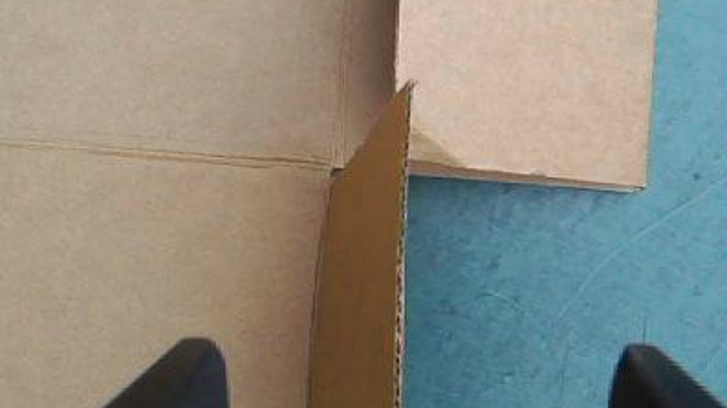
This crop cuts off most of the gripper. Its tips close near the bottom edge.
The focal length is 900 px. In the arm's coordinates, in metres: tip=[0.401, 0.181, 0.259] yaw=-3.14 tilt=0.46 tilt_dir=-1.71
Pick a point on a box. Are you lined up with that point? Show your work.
Box: pixel (114, 46)
Where the gripper would land: (372, 314)
Error right in the picture ≈ -0.085 m
Error up in the picture ≈ 0.084 m
Picture right, in the arm's axes = (cos(yaw), sin(yaw)) = (cos(-3.14), sin(-3.14)) = (-1.000, -0.002)
Picture up, in the arm's axes = (-sin(yaw), cos(yaw)) = (0.002, -1.000)
Move = error right × picture right + error up × picture up = -0.085 × (-1.000, -0.002) + 0.084 × (0.002, -1.000) = (0.085, -0.084) m
Goal = tip + move = (0.401, 0.181) + (0.085, -0.084) = (0.486, 0.097) m
Length of the move = √(0.085² + (-0.084)²) = 0.120 m
Lined up (within 0.02 m)? 0.120 ≥ 0.02, so no
